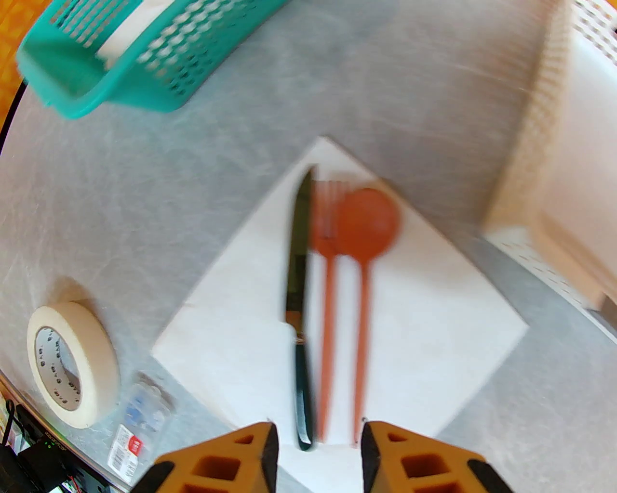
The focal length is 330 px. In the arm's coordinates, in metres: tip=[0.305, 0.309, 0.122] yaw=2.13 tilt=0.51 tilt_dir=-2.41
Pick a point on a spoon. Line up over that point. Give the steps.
Spoon: at (369, 216)
Spot straight below the gripper: (334, 345)
Error right in the picture ≈ 0.023 m
Error up in the picture ≈ 0.080 m
Picture right, in the arm's axes = (cos(yaw), sin(yaw)) = (cos(2.13), sin(2.13)) = (-0.531, 0.848)
Picture up, in the arm's axes = (-sin(yaw), cos(yaw)) = (-0.848, -0.531)
Move = error right · picture right + error up · picture up = 0.023 · (-0.531, 0.848) + 0.080 · (-0.848, -0.531) = (-0.080, -0.023) m
Target = tip + move = (0.305, 0.309) + (-0.080, -0.023) = (0.225, 0.286) m
Distance to move = √((-0.080)² + (-0.023)²) = 0.083 m
Lined up before the move (within 0.02 m)? 0.083 ≥ 0.02, so no
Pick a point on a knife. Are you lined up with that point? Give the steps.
Knife: at (301, 227)
Spot straight below the gripper: (334, 345)
Error right in the picture ≈ -0.021 m
Error up in the picture ≈ 0.077 m
Picture right, in the arm's axes = (cos(yaw), sin(yaw)) = (cos(2.13), sin(2.13)) = (-0.531, 0.848)
Picture up, in the arm's axes = (-sin(yaw), cos(yaw)) = (-0.848, -0.531)
Move = error right · picture right + error up · picture up = -0.021 · (-0.531, 0.848) + 0.077 · (-0.848, -0.531) = (-0.054, -0.059) m
Target = tip + move = (0.305, 0.309) + (-0.054, -0.059) = (0.251, 0.250) m
Distance to move = √((-0.054)² + (-0.059)²) = 0.080 m
Lined up (within 0.02 m)? 0.080 ≥ 0.02, so no
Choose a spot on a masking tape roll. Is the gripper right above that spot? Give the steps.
Masking tape roll: at (84, 397)
Spot straight below the gripper: (334, 345)
Error right in the picture ≈ -0.205 m
Error up in the picture ≈ -0.057 m
Picture right, in the arm's axes = (cos(yaw), sin(yaw)) = (cos(2.13), sin(2.13)) = (-0.531, 0.848)
Picture up, in the arm's axes = (-sin(yaw), cos(yaw)) = (-0.848, -0.531)
Move = error right · picture right + error up · picture up = -0.205 · (-0.531, 0.848) + (-0.057) · (-0.848, -0.531) = (0.157, -0.144) m
Target = tip + move = (0.305, 0.309) + (0.157, -0.144) = (0.462, 0.165) m
Distance to move = √(0.157² + (-0.144)²) = 0.213 m
Lined up (within 0.02 m)? 0.213 ≥ 0.02, so no
